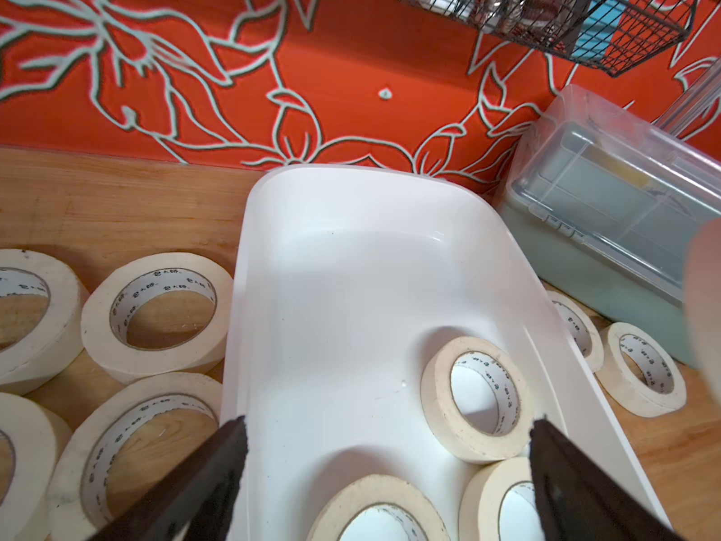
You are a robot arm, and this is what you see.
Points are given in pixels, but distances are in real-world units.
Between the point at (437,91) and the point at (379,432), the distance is 44.5 centimetres.
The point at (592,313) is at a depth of 46.5 centimetres.
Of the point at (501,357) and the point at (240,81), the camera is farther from the point at (240,81).
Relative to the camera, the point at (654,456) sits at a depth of 35.4 centimetres.
